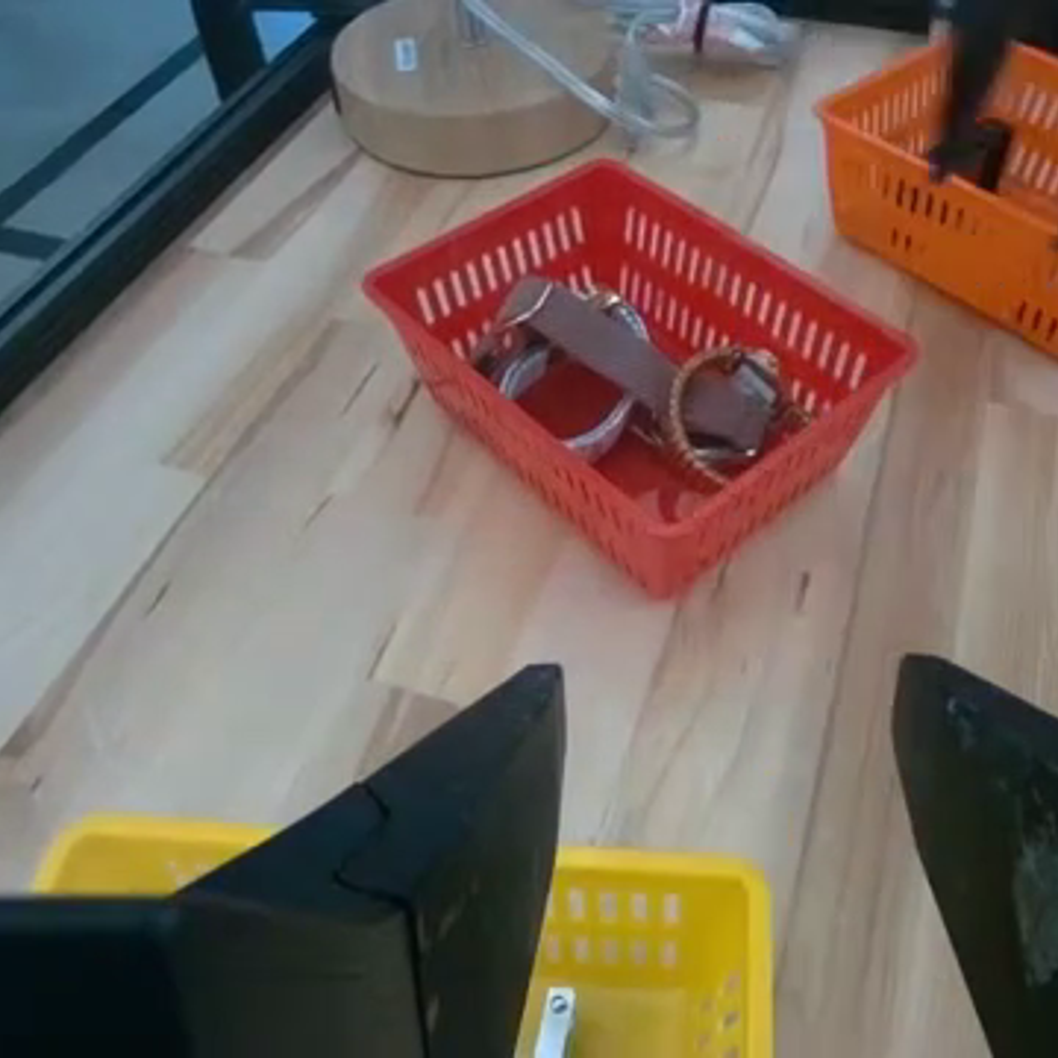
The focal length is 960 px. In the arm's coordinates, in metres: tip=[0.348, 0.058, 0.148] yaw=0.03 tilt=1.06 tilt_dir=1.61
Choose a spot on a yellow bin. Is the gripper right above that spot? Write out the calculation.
Yellow bin: pixel (656, 927)
Going straight down, the gripper lands at: (713, 998)
Gap right in the image ≈ -0.011 m
Gap up in the image ≈ 0.017 m
Image right, in the arm's axes = (cos(yaw), sin(yaw)) = (cos(0.03), sin(0.03)) = (1.000, 0.030)
Image up, in the arm's axes = (-sin(yaw), cos(yaw)) = (-0.030, 1.000)
Move = gap right × image right + gap up × image up = -0.011 × (1.000, 0.030) + 0.017 × (-0.030, 1.000) = (-0.012, 0.017) m
New position = tip + move = (0.348, 0.058) + (-0.012, 0.017) = (0.336, 0.075) m
Distance to move = √((-0.012)² + 0.017²) = 0.021 m
Lined up (within 0.02 m)? 0.021 ≥ 0.02, so no
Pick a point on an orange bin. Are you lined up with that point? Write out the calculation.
Orange bin: pixel (971, 236)
Going straight down, the gripper lands at: (713, 998)
Gap right in the image ≈ 0.110 m
Gap up in the image ≈ 0.270 m
Image right, in the arm's axes = (cos(yaw), sin(yaw)) = (cos(0.03), sin(0.03)) = (1.000, 0.030)
Image up, in the arm's axes = (-sin(yaw), cos(yaw)) = (-0.030, 1.000)
Move = gap right × image right + gap up × image up = 0.110 × (1.000, 0.030) + 0.270 × (-0.030, 1.000) = (0.102, 0.273) m
New position = tip + move = (0.348, 0.058) + (0.102, 0.273) = (0.450, 0.331) m
Distance to move = √(0.102² + 0.273²) = 0.291 m
Lined up (within 0.02 m)? 0.291 ≥ 0.02, so no
